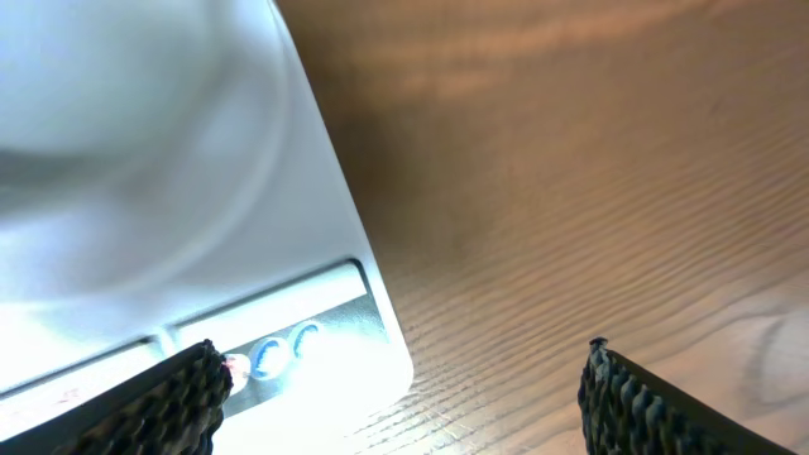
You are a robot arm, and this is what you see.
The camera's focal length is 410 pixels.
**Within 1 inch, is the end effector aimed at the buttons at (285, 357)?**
nope

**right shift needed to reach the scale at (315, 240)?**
nope

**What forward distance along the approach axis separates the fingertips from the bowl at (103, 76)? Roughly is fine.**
About 2 inches along the axis.

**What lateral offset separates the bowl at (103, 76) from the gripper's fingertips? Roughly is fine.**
I'd say 4 inches left.

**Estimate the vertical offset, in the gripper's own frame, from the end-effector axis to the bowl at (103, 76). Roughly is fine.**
Move 2 inches up.

